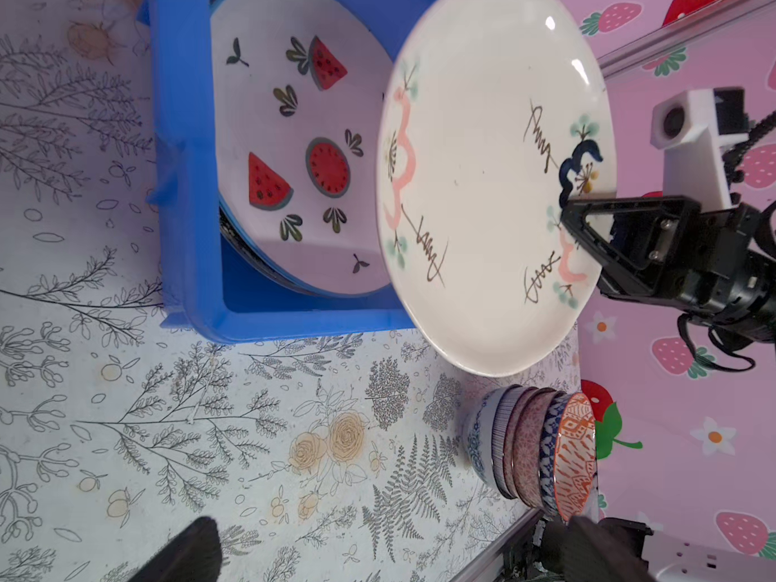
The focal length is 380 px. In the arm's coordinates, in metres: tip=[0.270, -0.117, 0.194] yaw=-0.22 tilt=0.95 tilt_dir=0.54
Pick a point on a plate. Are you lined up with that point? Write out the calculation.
Plate: pixel (495, 138)
Where the gripper would land if lowered straight down: (164, 443)
Offset right in the image ~ 0.117 m
Offset up in the image ~ 0.164 m
Image right, in the arm's axes = (cos(yaw), sin(yaw)) = (cos(-0.22), sin(-0.22)) = (0.976, -0.218)
Image up, in the arm's axes = (-sin(yaw), cos(yaw)) = (0.218, 0.976)
Move = offset right * image right + offset up * image up = 0.117 * (0.976, -0.218) + 0.164 * (0.218, 0.976) = (0.150, 0.135) m
New position = tip + move = (0.270, -0.117) + (0.150, 0.135) = (0.420, 0.018) m
Length of the move = sqrt(0.150**2 + 0.135**2) = 0.202 m
Lined up (within 0.02 m)? 0.202 >= 0.02, so no
